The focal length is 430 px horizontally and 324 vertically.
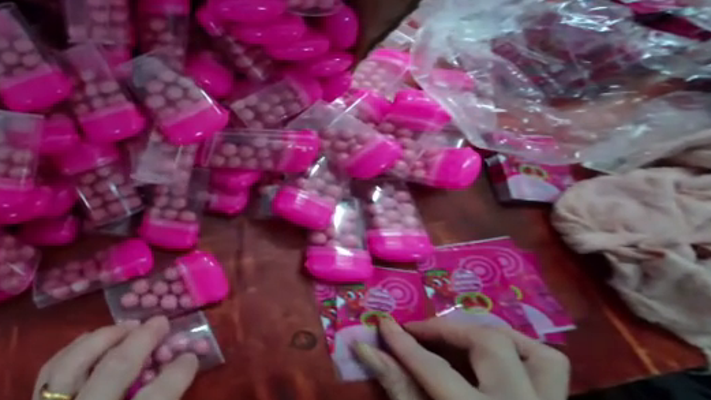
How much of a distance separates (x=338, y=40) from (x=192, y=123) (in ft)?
0.36

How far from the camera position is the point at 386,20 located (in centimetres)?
25.1

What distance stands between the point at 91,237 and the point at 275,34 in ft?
0.67

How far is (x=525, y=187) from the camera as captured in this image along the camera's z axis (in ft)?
1.18

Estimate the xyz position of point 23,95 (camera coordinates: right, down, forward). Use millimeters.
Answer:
(-163, -66, 172)

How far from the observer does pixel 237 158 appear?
256 millimetres

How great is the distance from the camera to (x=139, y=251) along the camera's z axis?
245mm

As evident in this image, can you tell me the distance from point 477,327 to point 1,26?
1.053 ft

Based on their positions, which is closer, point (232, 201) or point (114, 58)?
point (114, 58)

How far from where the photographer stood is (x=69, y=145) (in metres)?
0.20

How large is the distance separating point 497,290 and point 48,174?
28.7 cm

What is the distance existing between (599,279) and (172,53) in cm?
32.5

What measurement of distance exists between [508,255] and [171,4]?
0.961 ft

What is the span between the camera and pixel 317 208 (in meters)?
0.29

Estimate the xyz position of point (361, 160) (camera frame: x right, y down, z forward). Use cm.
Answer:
(0.4, -3.3, 29.1)

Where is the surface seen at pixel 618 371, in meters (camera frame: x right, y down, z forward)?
(0.132, 0.120, 0.340)

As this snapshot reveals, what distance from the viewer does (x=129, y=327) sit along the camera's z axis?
8.70 inches

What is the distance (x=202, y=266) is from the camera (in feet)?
0.84

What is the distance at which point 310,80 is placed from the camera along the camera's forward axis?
0.28 m
